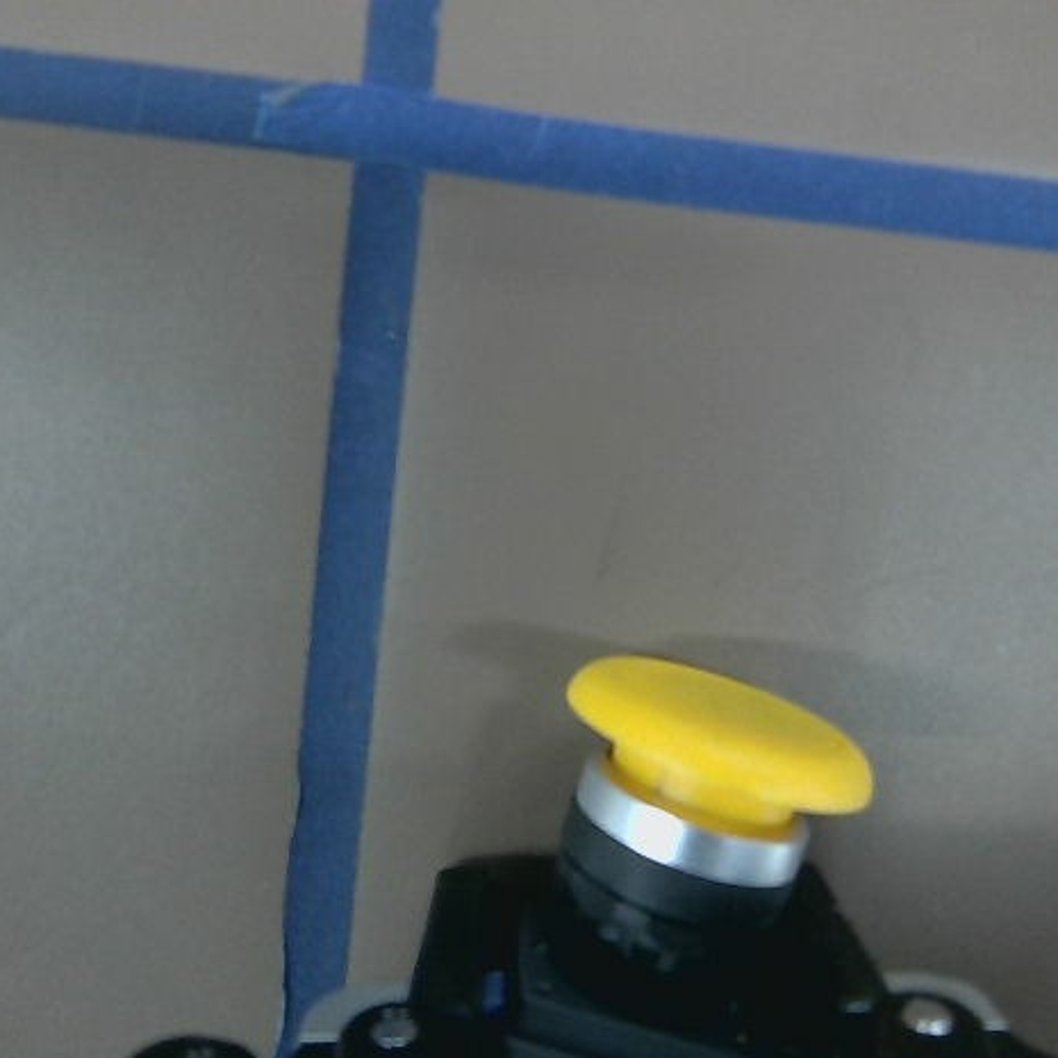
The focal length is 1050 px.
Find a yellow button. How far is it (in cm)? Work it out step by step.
Location: (715, 749)
Opposite edges: (569, 683), (851, 811)
Size in the image = √((851 − 569)² + (811 − 683)²) = 310 px
True size ≈ 3.9 cm
Distance from the camera = focal length × true size / size in the image = 1050 × 3.9 / 310 = 13.2 cm
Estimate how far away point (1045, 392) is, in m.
0.155
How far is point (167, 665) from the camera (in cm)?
15.4
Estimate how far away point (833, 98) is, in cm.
15.2
